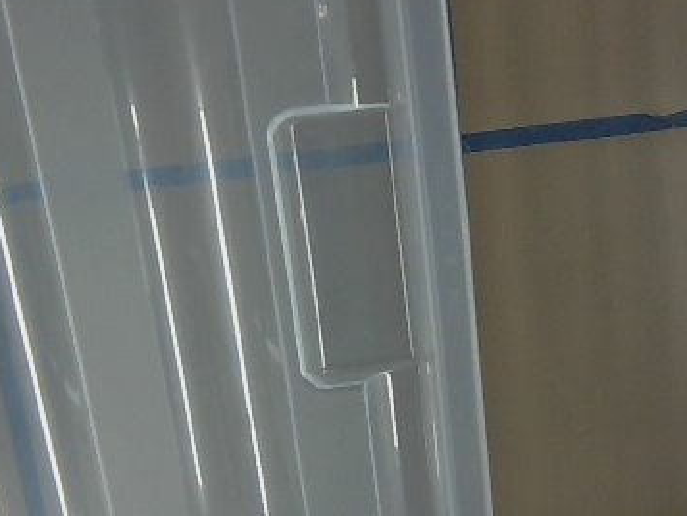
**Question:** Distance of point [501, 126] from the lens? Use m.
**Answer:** approximately 0.454m

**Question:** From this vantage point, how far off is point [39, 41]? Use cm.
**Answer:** approximately 42.5cm

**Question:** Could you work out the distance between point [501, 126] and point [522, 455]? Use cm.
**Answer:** approximately 18.6cm

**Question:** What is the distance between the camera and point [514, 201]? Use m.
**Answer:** approximately 0.464m

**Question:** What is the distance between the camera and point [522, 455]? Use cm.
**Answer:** approximately 50.2cm

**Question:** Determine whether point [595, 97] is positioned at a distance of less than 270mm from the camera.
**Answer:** no

